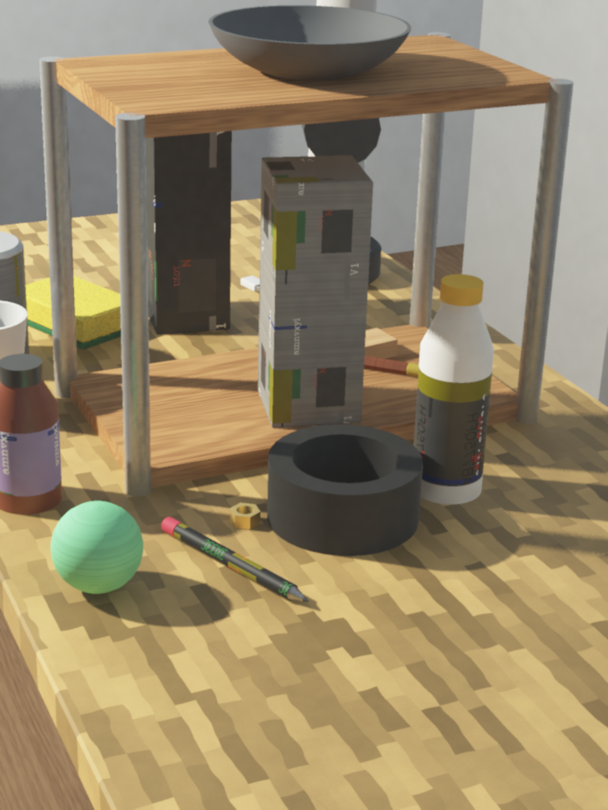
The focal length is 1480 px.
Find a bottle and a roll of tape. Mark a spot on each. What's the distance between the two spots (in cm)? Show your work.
Bottle: at (454, 394), depth ≈ 105.6 cm
Roll of tape: at (340, 505), depth ≈ 100.5 cm
Difference across the image ≈ 11.3 cm
Depth difference = 105.6 - 100.5 = 5.1 cm
Distance = sqrt(difference across the image^2 + depth difference^2) = sqrt(11.3^2 + 5.1^2) = 12.4 cm
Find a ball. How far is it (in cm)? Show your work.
Location: (96, 547)
Edge pixels: (96, 501), (96, 593)
Apparent size = 593 - 501 = 92 px
Real size ≈ 5.9 cm
Depth = focal length * real size / apparent size = 1480 * 5.9 / 92 = 94.9 cm
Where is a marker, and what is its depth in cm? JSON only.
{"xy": [233, 560], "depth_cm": 99.5}
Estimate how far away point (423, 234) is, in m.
1.330
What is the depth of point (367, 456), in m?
1.088
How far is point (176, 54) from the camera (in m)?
1.158
